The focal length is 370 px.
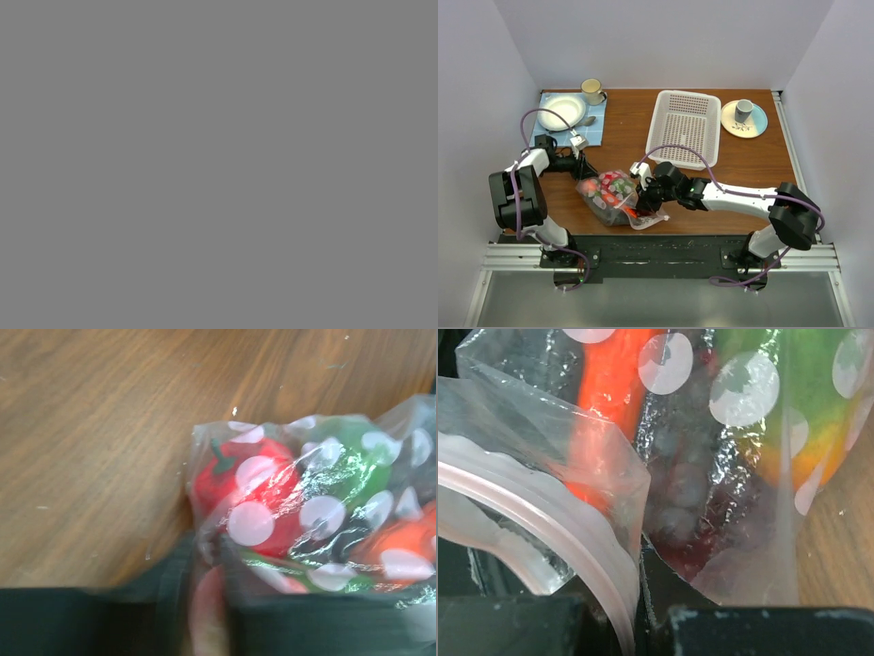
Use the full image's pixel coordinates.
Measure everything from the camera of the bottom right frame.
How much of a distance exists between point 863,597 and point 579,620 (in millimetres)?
222

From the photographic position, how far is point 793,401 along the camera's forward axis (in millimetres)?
137

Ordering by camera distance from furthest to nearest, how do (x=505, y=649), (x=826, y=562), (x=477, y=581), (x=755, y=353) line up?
1. (x=477, y=581)
2. (x=826, y=562)
3. (x=755, y=353)
4. (x=505, y=649)

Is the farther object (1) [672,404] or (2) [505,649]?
(1) [672,404]

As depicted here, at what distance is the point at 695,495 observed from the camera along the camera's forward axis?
0.455 feet

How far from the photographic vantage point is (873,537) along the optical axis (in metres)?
0.21

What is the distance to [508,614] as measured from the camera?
0.03m

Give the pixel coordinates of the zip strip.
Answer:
[504, 499]

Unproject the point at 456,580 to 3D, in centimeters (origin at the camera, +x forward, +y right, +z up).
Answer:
(28.6, -16.0, -7.0)

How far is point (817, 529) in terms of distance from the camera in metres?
0.22

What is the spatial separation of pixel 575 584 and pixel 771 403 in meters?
0.09

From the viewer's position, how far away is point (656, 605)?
7.4cm

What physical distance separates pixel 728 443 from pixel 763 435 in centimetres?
1.3

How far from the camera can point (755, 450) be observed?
5.38 inches

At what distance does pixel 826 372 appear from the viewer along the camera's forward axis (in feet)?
0.45

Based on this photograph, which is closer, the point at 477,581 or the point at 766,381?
the point at 766,381

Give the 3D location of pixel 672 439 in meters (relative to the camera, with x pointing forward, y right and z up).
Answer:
(0.140, 0.006, 0.020)

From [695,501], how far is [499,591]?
206 millimetres
